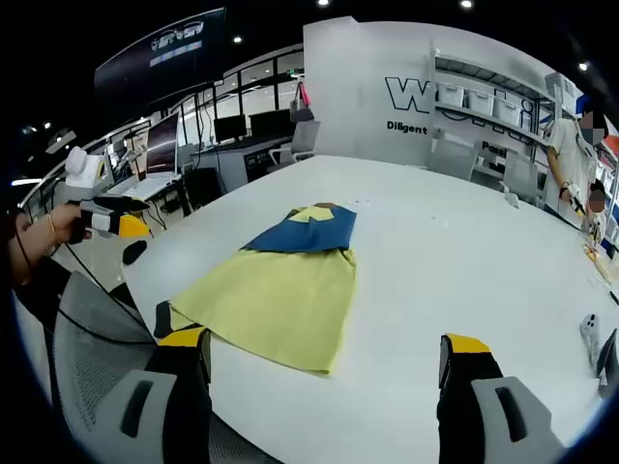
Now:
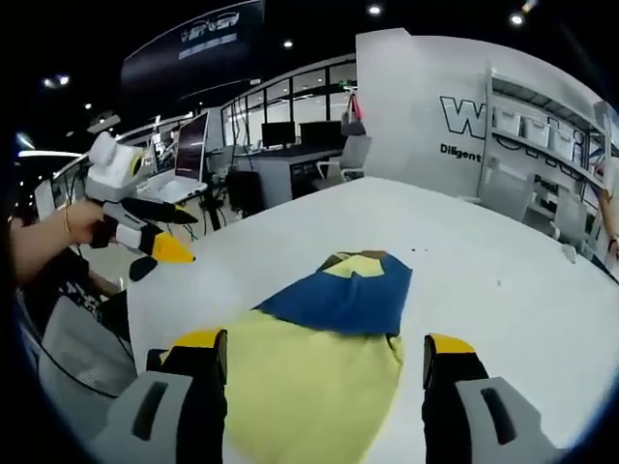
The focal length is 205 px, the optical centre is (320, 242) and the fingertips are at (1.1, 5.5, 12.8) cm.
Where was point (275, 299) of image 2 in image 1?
[256, 240]
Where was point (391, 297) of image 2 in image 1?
[340, 228]
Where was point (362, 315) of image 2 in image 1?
[320, 240]
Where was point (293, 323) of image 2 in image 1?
[271, 251]
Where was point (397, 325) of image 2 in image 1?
[346, 242]
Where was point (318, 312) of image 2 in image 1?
[289, 242]
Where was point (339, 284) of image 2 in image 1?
[301, 225]
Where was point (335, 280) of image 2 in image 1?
[297, 224]
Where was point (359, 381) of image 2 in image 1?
[325, 280]
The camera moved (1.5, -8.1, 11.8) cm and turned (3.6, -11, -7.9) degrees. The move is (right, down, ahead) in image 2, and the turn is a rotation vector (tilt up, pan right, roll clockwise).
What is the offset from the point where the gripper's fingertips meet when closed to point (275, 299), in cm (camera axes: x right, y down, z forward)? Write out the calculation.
Same point in image 1: (256, 240)
Lens distortion: too large to triangulate
Depth ≈ 30.6 cm
Right of the camera ≈ -7.0 cm
Down from the camera ≈ 9.0 cm
From the fingertips = (right, down, depth) − fingertips = (-7.0, 9.0, 30.6) − (1.1, 5.5, 12.8) = (-8.1, 3.5, 17.8) cm
Would closing now pinch that exact spot? no
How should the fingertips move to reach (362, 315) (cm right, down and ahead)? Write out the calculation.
Same point in image 1: (320, 240)
Lens distortion: too large to triangulate
Depth ≈ 28.1 cm
Right of the camera ≈ 6.0 cm
Down from the camera ≈ 10.7 cm
From the fingertips = (right, down, depth) − fingertips = (6.0, 10.7, 28.1) − (1.1, 5.5, 12.8) = (4.9, 5.2, 15.3) cm
Would closing now pinch that exact spot? no
